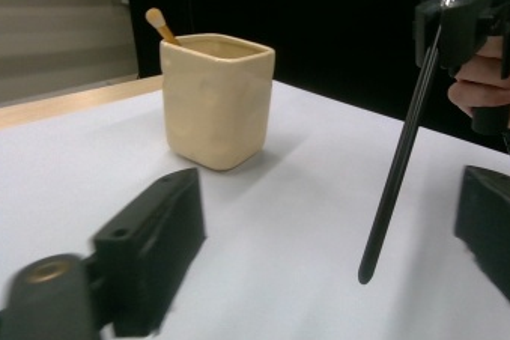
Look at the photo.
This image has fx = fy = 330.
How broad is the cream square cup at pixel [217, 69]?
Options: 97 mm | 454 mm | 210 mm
97 mm

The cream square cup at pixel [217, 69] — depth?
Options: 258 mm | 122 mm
258 mm

